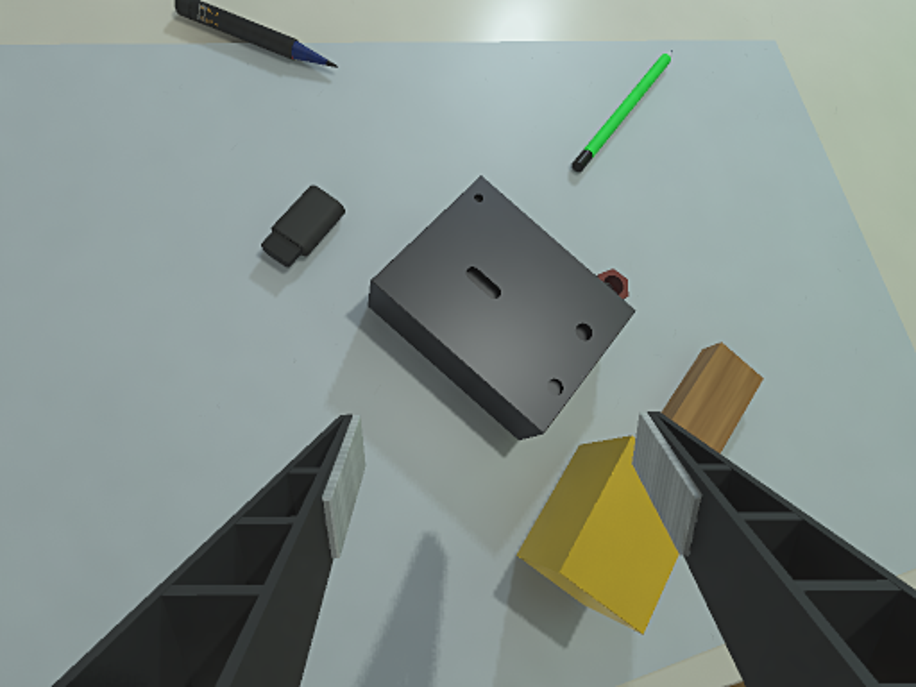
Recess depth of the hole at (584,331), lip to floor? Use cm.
approx. 0.6 cm
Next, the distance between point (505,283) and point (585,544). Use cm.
approx. 12.6 cm
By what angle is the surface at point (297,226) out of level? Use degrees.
approx. 0 degrees
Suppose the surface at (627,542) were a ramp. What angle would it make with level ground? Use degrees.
approx. 0 degrees
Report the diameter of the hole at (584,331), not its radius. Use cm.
approx. 0.9 cm
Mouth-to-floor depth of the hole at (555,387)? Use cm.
approx. 0.4 cm
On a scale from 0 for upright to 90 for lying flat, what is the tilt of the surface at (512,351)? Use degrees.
approx. 90 degrees
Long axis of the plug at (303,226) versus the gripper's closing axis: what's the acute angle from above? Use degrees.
approx. 57 degrees
